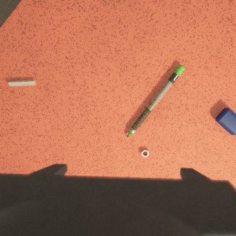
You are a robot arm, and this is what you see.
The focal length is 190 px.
**Which way is the plug @ (230,122), left or right of the gripper jaws?**
Right.

**Robot: what's my move to the pen @ (156,99) in my own frame, on all axes, in inches?**
1.4 in right, 1.2 in up, 7.7 in forward.

**I need to center on the driver bit @ (22,83). Shift left or right?**
Left.

**please estimate depth for the driver bit @ (22,83)
Answer in inches.**
11.7 in.

**Gripper vs the driver bit @ (22,83) in the camera picture: move up or move down to point straight at it?**
Up.

**How far are the gripper fingertips from the nut @ (145,150), in inches?**
8.2 in.

